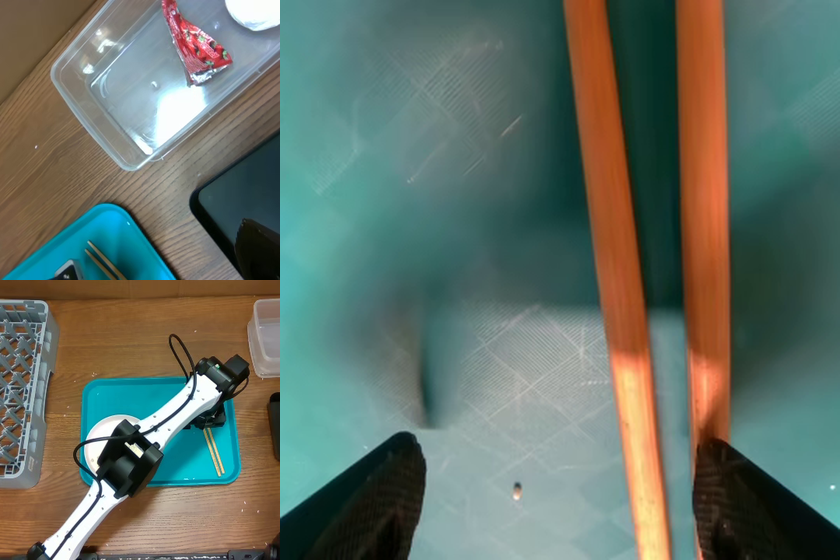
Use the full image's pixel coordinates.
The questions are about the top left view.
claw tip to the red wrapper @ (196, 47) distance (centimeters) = 34
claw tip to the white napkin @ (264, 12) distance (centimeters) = 36
